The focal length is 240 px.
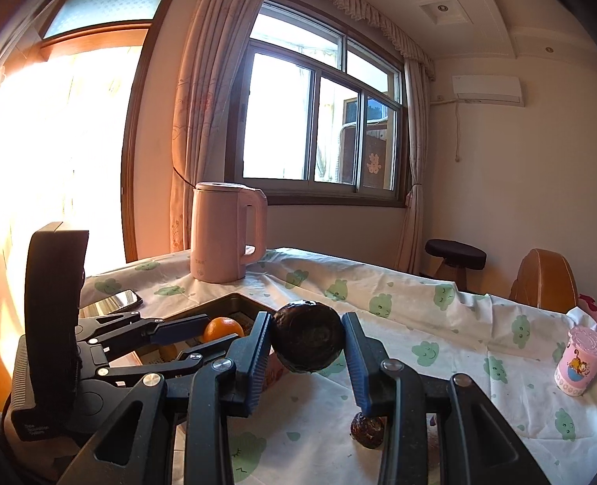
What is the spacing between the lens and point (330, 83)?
5.132 ft

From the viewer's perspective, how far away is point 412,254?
7.317 feet

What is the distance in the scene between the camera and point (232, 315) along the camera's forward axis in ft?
1.23

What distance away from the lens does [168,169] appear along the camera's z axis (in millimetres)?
985

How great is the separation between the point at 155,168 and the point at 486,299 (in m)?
1.28

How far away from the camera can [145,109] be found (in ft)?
2.78

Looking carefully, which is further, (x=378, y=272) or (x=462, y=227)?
(x=462, y=227)

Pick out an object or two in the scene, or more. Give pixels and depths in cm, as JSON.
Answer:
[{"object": "dark round fruit", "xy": [307, 341], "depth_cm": 10.4}]

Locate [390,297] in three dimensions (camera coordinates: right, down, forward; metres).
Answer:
(0.169, 0.101, 0.413)

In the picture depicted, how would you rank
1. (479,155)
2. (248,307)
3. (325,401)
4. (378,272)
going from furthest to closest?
(479,155)
(378,272)
(248,307)
(325,401)

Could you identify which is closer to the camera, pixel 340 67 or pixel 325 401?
pixel 325 401

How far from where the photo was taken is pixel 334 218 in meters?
1.73

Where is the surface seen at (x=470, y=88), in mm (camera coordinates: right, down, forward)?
(1721, -1619, 1593)

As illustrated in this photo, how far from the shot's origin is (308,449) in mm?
159

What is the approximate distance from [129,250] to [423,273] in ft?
8.45

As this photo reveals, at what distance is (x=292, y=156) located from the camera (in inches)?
60.27

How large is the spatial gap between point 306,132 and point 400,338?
151.9 centimetres

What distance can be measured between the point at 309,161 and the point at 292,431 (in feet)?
5.14
